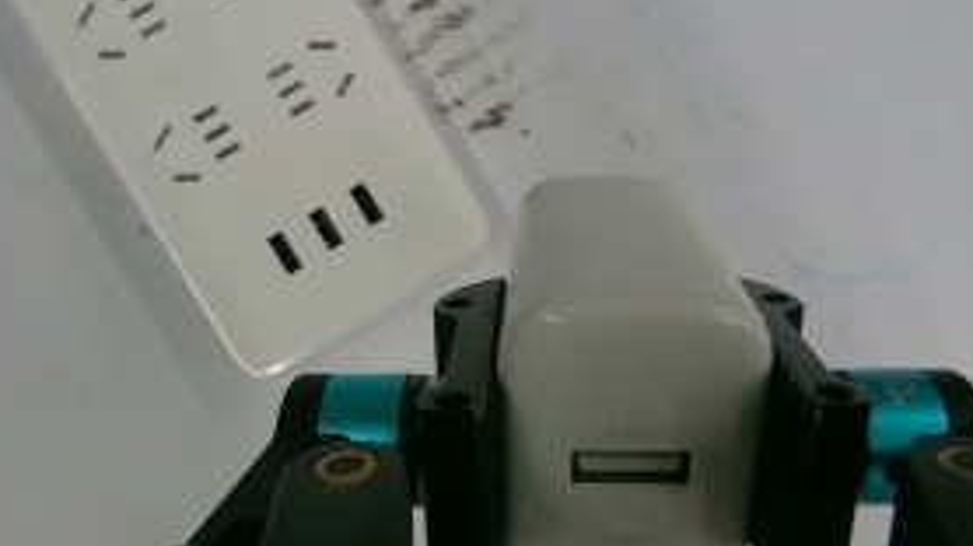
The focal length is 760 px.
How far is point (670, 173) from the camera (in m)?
0.262
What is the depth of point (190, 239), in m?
0.223
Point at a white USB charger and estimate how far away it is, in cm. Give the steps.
Position in the image: (635, 439)
Edges: (510, 407), (757, 438)
Apparent size = √((757 - 510)² + (438 - 407)²) = 249 px
Physical size ≈ 2.9 cm
Depth = focal length · physical size / apparent size = 760 · 2.9 / 249 = 8.9 cm
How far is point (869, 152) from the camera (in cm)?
26.7
